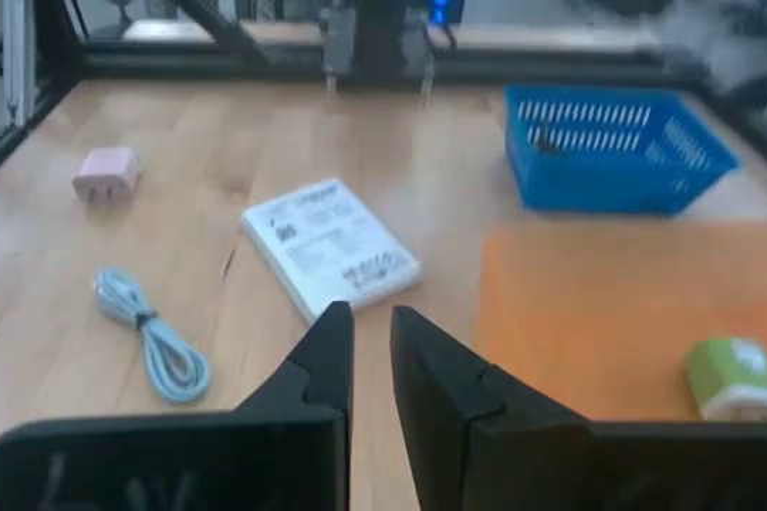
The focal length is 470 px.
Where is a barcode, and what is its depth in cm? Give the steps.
Location: (364, 274)
Edge pixels: (349, 280), (403, 257)
Apparent size = √((403 − 349)² + (280 − 257)²) = 59 px
Physical size ≈ 4.1 cm
Depth = focal length × physical size ÷ apparent size = 470 × 4.1 ÷ 59 = 32.7 cm
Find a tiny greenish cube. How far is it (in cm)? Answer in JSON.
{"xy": [739, 389], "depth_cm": 23.1}
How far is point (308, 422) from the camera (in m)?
0.04
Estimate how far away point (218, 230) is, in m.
0.35
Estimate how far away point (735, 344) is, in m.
0.25
